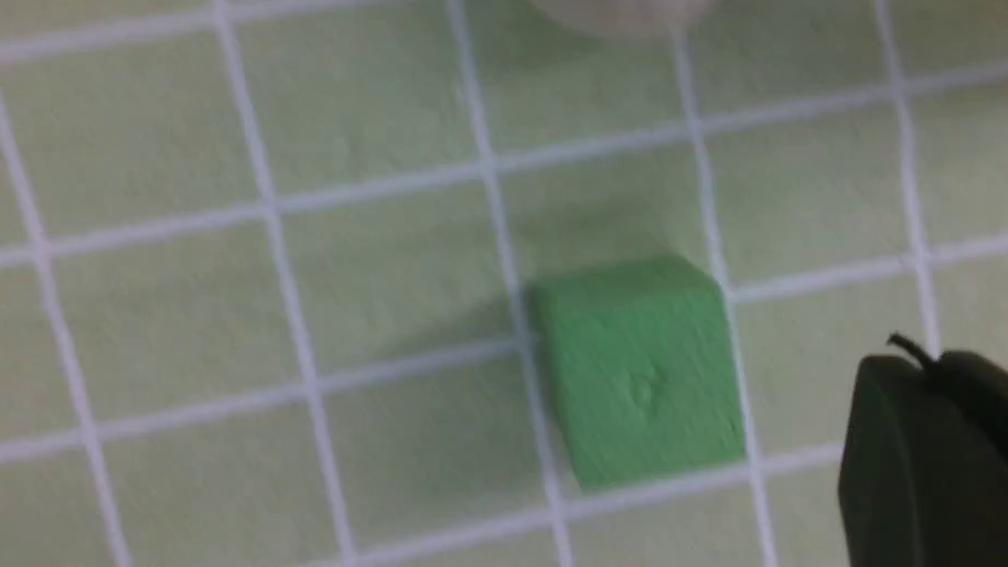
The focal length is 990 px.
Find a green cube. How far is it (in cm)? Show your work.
Position in the image: (632, 317)
Opposite edges: (620, 265), (663, 476)
Apparent size = √((663 − 620)² + (476 − 265)²) = 215 px
Physical size ≈ 4.5 cm
Depth = focal length × physical size / apparent size = 990 × 4.5 / 215 = 20.7 cm
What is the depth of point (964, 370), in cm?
11.0
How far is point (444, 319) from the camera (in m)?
0.22
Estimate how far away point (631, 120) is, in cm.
22.2
